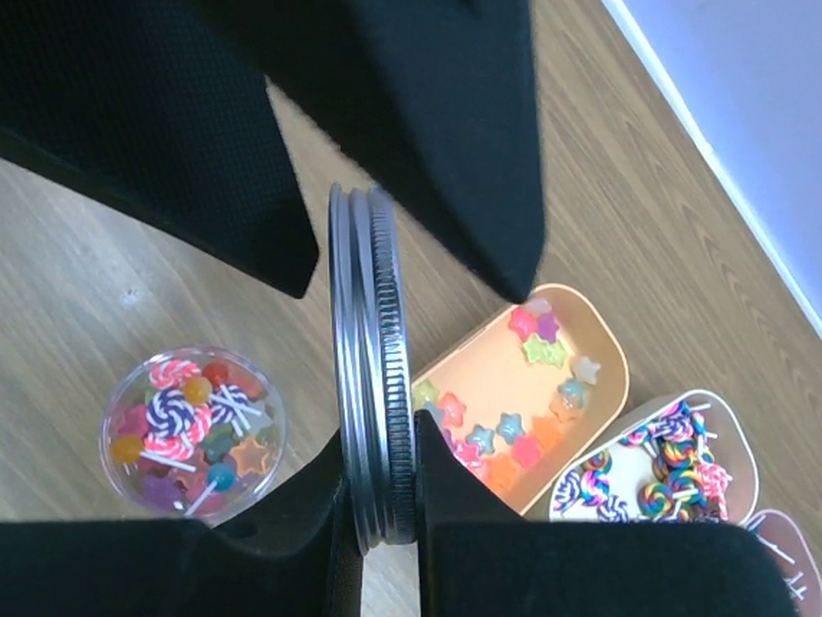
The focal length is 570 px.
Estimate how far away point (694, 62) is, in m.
0.53
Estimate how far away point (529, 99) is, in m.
0.07
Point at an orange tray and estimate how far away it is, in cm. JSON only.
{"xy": [487, 373], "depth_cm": 38.7}
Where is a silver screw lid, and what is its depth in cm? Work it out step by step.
Location: (370, 331)
Edges: (337, 369), (407, 364)
Apparent size = √((407 − 337)² + (369 − 364)²) = 70 px
Physical size ≈ 1.2 cm
Depth = focal length × physical size ÷ apparent size = 570 × 1.2 ÷ 70 = 9.8 cm
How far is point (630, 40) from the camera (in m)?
0.53
